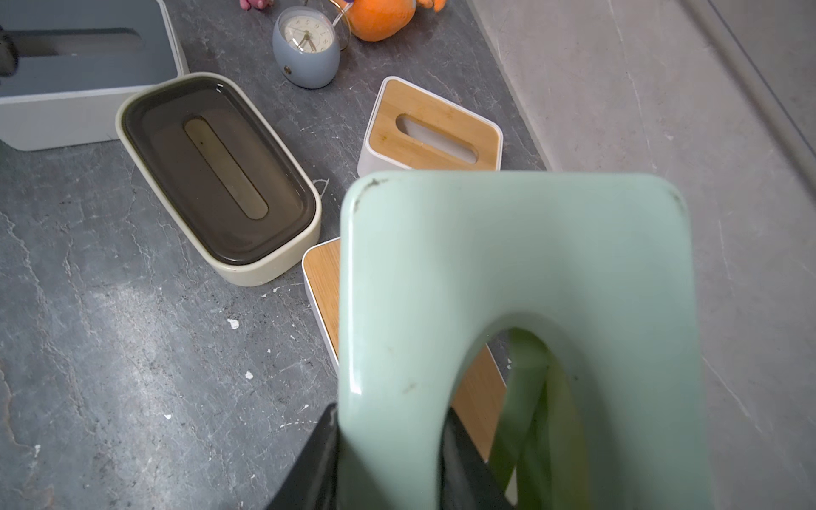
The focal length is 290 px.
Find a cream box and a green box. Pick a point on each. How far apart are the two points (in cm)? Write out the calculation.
Cream box: pixel (221, 177), depth ≈ 27.3 cm
Green box: pixel (508, 264), depth ≈ 8.5 cm
Offset across the image ≈ 21.1 cm
Depth offset = 27.3 − 8.5 = 18.8 cm
Distance = √(offset across the image² + depth offset²) = √(21.1² + 18.8²) = 28.3 cm
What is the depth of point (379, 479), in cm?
7.7
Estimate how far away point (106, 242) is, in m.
0.288
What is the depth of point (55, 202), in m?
0.286
